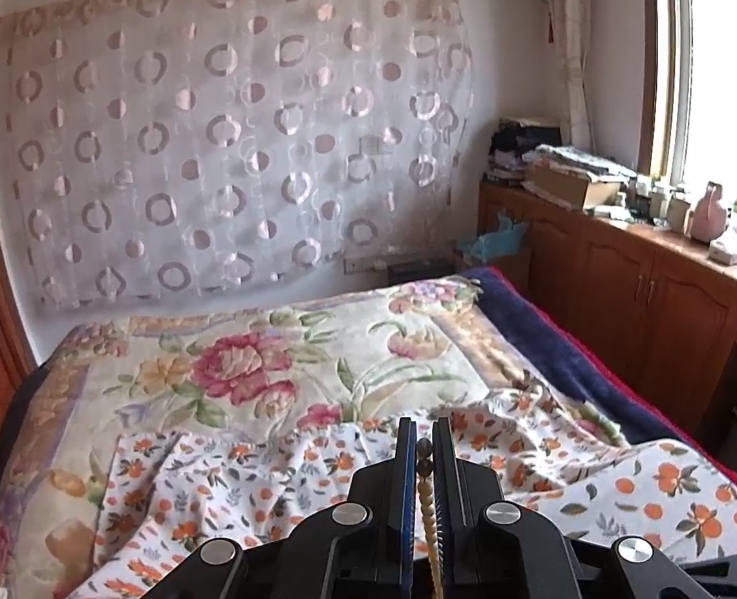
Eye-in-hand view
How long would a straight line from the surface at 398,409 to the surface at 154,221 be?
about 1.48 metres
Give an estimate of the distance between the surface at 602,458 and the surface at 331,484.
about 0.49 metres
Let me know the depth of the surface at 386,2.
about 1.64 metres
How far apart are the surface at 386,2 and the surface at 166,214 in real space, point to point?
about 1.40 metres
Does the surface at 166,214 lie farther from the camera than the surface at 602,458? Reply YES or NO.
YES
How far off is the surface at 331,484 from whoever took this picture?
about 0.69 metres
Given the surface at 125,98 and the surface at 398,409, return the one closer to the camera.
the surface at 398,409
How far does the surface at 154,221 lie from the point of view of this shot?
about 1.74 metres
